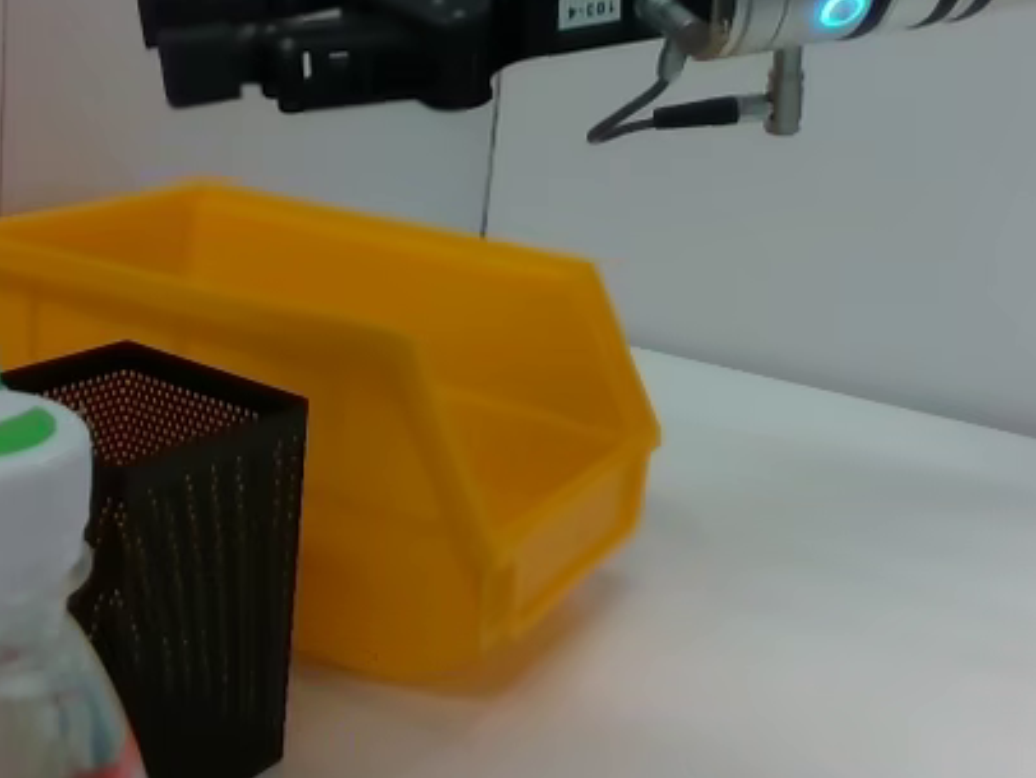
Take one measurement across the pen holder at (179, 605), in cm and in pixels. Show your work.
Actual span ≈ 12.5 cm
Edge pixels: (142, 346), (263, 768)
Span in pixels = √((263 − 142)² + (768 − 346)²) = 439 px
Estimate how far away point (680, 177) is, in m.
0.895
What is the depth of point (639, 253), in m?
0.913
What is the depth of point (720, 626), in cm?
56.6
